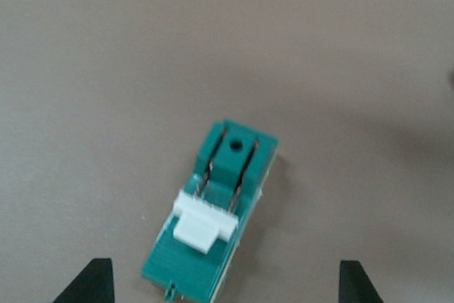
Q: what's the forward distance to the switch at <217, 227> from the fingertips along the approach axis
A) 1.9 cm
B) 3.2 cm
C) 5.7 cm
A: C) 5.7 cm
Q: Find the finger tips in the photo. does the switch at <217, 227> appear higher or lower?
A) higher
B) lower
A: A) higher
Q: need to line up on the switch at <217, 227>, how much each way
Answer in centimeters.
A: Left: 0.8 cm / up: 0.6 cm.
